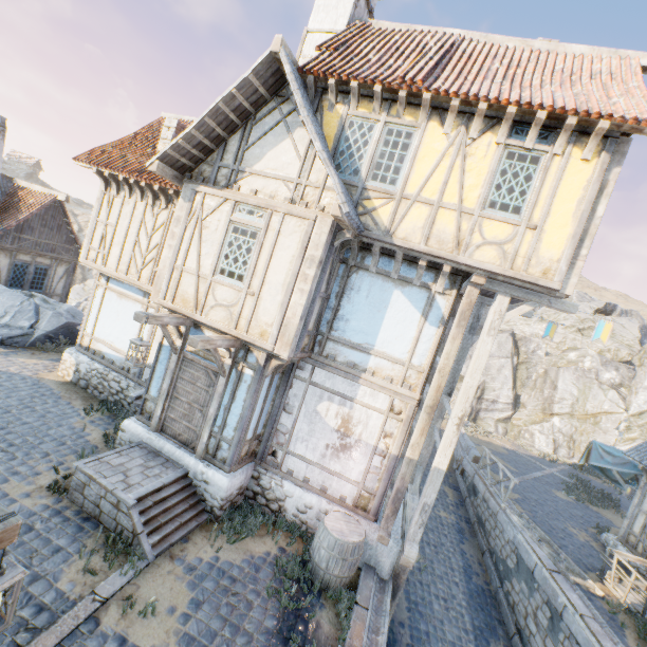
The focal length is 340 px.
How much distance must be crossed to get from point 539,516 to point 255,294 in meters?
14.1

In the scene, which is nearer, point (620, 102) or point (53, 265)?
point (620, 102)

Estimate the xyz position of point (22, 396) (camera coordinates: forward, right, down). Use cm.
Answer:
(984, -861, 211)

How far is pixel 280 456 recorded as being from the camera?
8.35 meters

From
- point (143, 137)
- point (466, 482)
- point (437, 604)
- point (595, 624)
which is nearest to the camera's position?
point (595, 624)

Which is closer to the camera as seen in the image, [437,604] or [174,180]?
[174,180]

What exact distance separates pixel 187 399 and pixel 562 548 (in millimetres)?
13114

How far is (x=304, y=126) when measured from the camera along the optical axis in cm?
681

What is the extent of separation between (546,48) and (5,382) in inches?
680

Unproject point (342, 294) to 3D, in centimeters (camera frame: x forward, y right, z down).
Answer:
(797, 44, -68)

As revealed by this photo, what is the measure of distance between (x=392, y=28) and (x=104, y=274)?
37.8 ft

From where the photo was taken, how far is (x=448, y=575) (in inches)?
451

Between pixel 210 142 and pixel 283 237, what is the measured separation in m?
3.10

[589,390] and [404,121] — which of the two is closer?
[404,121]

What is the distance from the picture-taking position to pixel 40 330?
1363 centimetres

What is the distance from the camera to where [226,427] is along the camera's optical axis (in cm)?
778

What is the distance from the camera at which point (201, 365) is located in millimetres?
8033

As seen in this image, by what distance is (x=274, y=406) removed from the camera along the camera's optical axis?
329 inches

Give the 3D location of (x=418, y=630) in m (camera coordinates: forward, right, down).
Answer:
(9.45, 2.66, 8.62)

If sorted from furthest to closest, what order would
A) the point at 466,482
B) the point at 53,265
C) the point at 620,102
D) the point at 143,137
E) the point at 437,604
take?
the point at 53,265
the point at 466,482
the point at 143,137
the point at 437,604
the point at 620,102

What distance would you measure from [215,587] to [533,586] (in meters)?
9.55

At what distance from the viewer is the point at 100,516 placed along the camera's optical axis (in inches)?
257

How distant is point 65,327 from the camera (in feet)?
47.0
